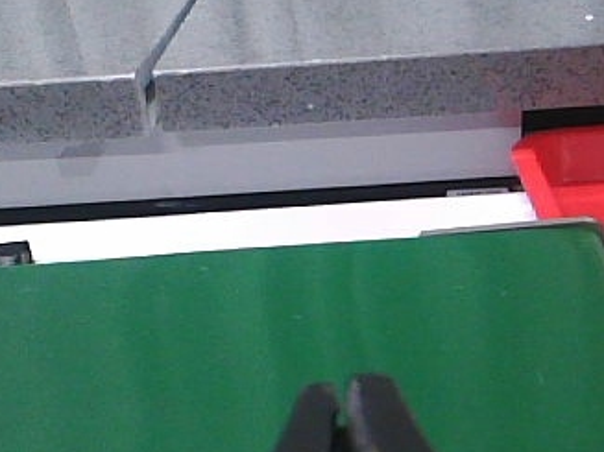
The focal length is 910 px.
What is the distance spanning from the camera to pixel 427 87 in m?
0.521

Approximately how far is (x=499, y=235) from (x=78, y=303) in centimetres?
17.2

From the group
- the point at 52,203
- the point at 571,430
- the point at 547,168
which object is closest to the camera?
the point at 571,430

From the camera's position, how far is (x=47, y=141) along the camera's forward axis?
21.55 inches

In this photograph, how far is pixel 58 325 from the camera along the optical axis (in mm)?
350

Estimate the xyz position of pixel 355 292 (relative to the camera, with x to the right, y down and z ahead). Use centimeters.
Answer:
(2.1, 2.6, 34.9)

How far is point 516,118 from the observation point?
0.537m

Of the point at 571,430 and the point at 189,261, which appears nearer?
the point at 571,430

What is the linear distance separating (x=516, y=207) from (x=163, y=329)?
276mm

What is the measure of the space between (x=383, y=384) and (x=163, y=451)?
0.610 ft

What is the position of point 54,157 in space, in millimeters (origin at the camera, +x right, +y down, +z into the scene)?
(-152, -42, 565)

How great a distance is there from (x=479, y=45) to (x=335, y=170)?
117 millimetres

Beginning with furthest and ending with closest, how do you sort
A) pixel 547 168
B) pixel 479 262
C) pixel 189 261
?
pixel 547 168 → pixel 189 261 → pixel 479 262

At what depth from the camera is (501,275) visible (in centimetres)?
34.9

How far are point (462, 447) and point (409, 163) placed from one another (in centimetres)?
30.8

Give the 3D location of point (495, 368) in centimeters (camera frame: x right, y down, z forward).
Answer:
(6.4, 4.7, 30.0)

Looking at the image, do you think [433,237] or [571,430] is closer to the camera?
[571,430]

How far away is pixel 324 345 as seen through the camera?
0.322 meters

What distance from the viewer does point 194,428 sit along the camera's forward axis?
291mm

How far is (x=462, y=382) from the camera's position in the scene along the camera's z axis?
0.296 m

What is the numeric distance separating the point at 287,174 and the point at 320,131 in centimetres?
3.8

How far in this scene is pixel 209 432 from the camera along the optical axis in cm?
28.8

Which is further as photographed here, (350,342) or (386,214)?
(386,214)
